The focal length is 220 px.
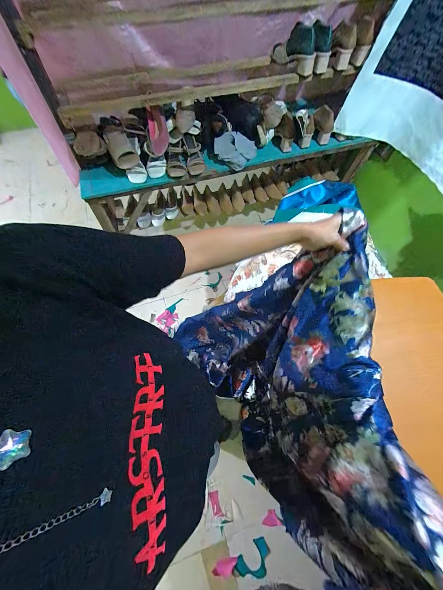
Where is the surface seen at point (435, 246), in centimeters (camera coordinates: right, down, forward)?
(109.3, -24.9, 114.1)

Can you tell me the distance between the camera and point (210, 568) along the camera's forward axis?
924 mm

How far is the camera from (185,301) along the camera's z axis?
1444 millimetres

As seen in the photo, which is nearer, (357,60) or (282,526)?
(357,60)

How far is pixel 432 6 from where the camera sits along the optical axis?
77.2 centimetres

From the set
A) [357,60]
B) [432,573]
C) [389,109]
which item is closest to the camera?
[432,573]

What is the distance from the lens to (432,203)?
1.235 meters

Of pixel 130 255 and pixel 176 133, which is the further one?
pixel 176 133

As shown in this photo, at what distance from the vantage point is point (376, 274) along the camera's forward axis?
2.691ft

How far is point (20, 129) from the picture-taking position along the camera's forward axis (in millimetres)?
1609

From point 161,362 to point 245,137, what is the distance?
1222 mm

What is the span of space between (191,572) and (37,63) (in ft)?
6.297

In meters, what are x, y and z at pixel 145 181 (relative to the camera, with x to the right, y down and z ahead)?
(-0.326, -0.489, 0.963)

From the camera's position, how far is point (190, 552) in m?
0.941

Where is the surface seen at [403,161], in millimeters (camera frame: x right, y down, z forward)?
(967, -711, 1192)

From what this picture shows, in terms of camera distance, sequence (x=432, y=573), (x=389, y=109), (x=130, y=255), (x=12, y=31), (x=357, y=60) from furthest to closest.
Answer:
(x=389, y=109), (x=357, y=60), (x=12, y=31), (x=432, y=573), (x=130, y=255)

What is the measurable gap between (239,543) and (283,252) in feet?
4.110

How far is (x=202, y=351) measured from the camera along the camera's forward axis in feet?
4.178

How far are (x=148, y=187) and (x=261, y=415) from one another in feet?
3.900

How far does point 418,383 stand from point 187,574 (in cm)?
116.0

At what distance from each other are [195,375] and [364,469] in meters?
0.957

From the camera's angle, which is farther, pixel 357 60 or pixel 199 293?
pixel 199 293

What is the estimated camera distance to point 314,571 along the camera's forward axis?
2.930 ft
